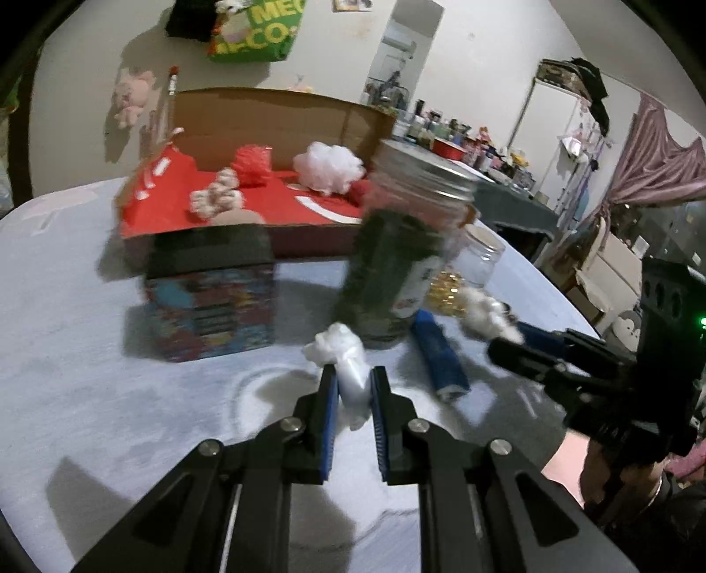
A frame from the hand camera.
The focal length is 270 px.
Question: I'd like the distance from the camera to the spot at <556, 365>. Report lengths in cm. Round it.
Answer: 12 centimeters

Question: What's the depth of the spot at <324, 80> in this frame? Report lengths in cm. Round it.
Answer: 93 centimeters

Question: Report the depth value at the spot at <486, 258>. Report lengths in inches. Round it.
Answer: 8 inches

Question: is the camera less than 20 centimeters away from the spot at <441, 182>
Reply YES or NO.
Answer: YES

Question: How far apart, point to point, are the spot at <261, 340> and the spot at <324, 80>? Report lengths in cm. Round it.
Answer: 132 centimeters

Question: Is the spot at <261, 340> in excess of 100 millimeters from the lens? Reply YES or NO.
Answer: YES

